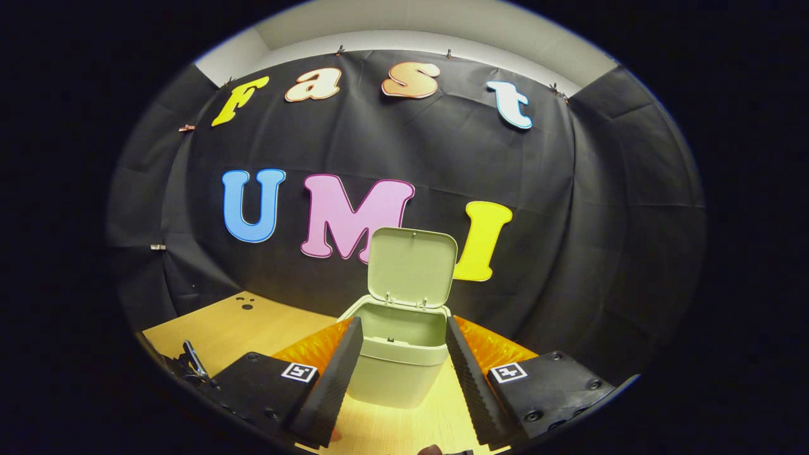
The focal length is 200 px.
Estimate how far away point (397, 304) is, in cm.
44.4
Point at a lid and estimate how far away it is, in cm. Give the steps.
Position in the image: (411, 256)
Opposite edges: (368, 261), (453, 273)
Apparent size = √((453 - 368)² + (273 - 261)²) = 86 px
Physical size ≈ 18.6 cm
Depth = focal length × physical size / apparent size = 200 × 18.6 / 86 = 43.3 cm
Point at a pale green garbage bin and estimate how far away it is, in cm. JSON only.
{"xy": [402, 311], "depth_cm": 44.5}
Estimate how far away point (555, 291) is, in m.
0.56
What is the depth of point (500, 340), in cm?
10.0
